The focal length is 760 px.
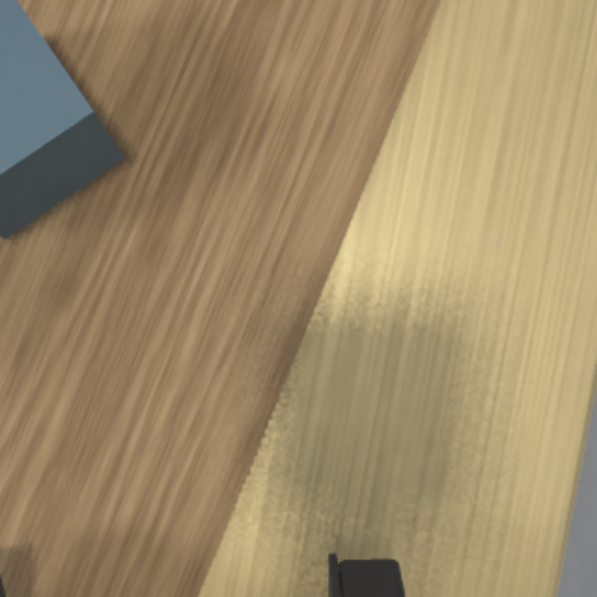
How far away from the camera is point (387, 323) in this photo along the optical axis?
0.145 meters

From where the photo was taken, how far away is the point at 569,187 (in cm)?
14.9

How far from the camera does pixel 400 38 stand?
0.482 feet

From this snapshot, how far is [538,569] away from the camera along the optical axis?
0.143 metres

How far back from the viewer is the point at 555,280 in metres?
0.147

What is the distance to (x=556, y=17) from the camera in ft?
0.496

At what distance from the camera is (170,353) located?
14.0cm

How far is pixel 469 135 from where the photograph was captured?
0.148m
